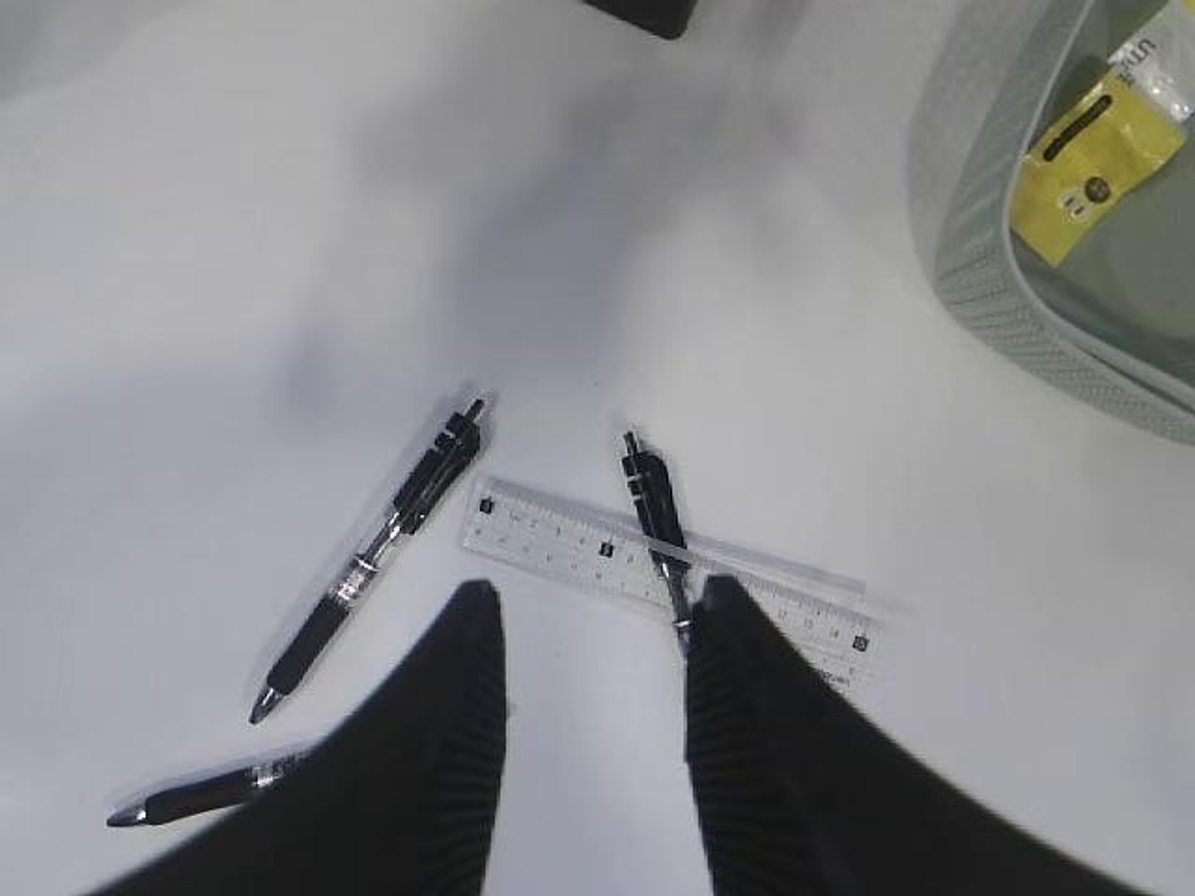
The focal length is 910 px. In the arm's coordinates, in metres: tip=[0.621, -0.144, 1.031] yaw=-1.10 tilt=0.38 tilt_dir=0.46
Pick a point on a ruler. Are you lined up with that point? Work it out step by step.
Ruler: at (587, 549)
Going straight down, the gripper lands at: (578, 447)
Offset right in the image: about 0.003 m
Offset up in the image: about -0.040 m
Image right, in the arm's axes = (cos(yaw), sin(yaw)) = (cos(-1.10), sin(-1.10)) = (0.454, -0.891)
Image up, in the arm's axes = (-sin(yaw), cos(yaw)) = (0.891, 0.454)
Move = offset right * image right + offset up * image up = 0.003 * (0.454, -0.891) + (-0.040) * (0.891, 0.454) = (-0.034, -0.021) m
New position = tip + move = (0.621, -0.144) + (-0.034, -0.021) = (0.587, -0.165) m
Distance to move = sqrt((-0.034)^2 + (-0.021)^2) = 0.040 m
Lined up (within 0.02 m)? 0.040 >= 0.02, so no
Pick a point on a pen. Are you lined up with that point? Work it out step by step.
Pen: at (454, 448)
Going straight down, the gripper lands at: (578, 447)
Offset right in the image: about -0.047 m
Offset up in the image: about 0.000 m
Image right, in the arm's axes = (cos(yaw), sin(yaw)) = (cos(-1.10), sin(-1.10)) = (0.454, -0.891)
Image up, in the arm's axes = (-sin(yaw), cos(yaw)) = (0.891, 0.454)
Move = offset right * image right + offset up * image up = -0.047 * (0.454, -0.891) + 0.000 * (0.891, 0.454) = (-0.021, 0.042) m
New position = tip + move = (0.621, -0.144) + (-0.021, 0.042) = (0.600, -0.102) m
Distance to move = sqrt((-0.021)^2 + 0.042^2) = 0.047 m
Lined up (within 0.02 m)? 0.047 >= 0.02, so no
